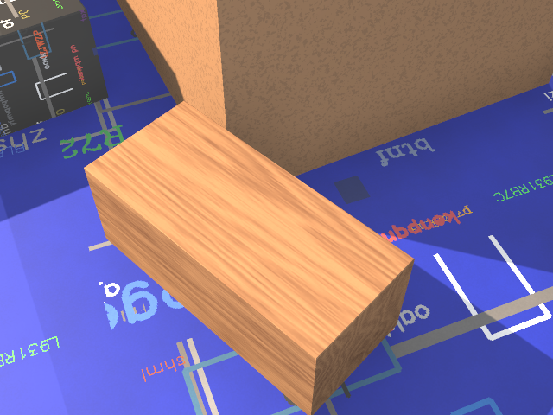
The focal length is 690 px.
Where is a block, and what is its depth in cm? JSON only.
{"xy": [251, 252], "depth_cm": 26.3}
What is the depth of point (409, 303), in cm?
30.7
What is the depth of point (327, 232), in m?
0.269
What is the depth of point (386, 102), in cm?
34.5
